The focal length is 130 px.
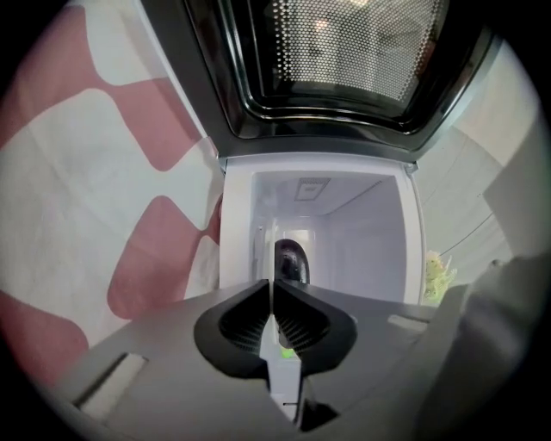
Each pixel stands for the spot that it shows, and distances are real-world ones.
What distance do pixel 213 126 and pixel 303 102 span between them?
0.245 ft

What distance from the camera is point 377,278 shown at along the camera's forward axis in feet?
0.491

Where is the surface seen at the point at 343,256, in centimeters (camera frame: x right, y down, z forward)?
(16.6, 9.4, 27.6)

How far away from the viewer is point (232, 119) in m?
0.086

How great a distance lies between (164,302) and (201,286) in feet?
0.150

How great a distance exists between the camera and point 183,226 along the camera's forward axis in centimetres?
9.3

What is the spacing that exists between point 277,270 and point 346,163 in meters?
0.136

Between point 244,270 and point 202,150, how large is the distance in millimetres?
125

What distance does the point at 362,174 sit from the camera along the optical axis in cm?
12.9

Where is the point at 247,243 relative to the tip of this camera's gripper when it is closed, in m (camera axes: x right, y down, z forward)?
(-0.032, -0.028, 0.011)

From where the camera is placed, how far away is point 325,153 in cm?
12.1

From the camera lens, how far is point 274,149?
4.61 inches

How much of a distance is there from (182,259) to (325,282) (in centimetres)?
37.7

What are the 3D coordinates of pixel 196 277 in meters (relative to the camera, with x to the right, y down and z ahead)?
(-0.070, 0.057, 0.103)

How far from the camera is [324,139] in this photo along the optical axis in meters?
0.103

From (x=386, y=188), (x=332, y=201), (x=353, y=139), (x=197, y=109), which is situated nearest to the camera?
(x=197, y=109)

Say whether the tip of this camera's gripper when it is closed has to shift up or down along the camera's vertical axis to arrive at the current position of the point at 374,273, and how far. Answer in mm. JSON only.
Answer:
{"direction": "down", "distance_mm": 35}

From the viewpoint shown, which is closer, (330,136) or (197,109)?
(197,109)

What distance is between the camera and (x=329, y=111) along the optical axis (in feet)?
0.274

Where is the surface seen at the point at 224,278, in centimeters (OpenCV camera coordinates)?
(-4.7, 6.1, 11.6)

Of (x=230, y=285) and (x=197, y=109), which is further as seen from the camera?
(x=230, y=285)

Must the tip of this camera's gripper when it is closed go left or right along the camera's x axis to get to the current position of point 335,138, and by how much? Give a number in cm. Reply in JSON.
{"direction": "right", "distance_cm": 5.0}

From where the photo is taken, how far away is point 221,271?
11.7 centimetres

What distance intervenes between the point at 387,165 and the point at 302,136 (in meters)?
0.114

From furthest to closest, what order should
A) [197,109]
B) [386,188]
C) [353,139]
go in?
[386,188]
[353,139]
[197,109]

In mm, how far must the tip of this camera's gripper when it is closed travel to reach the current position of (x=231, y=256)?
51

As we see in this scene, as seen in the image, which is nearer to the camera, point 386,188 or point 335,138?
point 335,138
